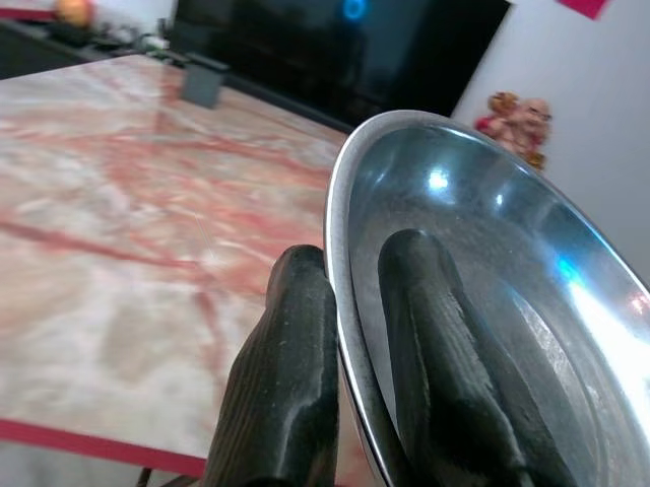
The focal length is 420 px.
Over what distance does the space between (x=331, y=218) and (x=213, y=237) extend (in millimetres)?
319

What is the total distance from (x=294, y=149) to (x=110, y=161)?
1.169 ft

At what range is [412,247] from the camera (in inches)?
3.50

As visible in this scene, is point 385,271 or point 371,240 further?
point 371,240

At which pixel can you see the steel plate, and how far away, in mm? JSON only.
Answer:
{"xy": [488, 294], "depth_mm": 180}

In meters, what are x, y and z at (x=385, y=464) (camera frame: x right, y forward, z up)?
(0.009, 0.064, -0.035)

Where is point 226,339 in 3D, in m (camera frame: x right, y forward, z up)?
(-0.072, 0.296, -0.070)

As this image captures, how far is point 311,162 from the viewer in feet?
2.337

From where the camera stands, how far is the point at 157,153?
50.7 cm

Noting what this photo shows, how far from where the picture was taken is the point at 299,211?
525 millimetres

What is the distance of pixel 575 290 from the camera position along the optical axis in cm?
19.8

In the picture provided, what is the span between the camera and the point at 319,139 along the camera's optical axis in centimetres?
87.0

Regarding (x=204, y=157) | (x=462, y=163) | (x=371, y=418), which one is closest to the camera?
(x=371, y=418)

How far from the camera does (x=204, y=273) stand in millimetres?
347

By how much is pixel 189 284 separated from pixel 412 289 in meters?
0.284

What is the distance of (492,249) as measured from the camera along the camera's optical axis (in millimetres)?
192

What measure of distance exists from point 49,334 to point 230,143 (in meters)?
0.446

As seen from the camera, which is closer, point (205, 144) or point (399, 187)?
point (399, 187)
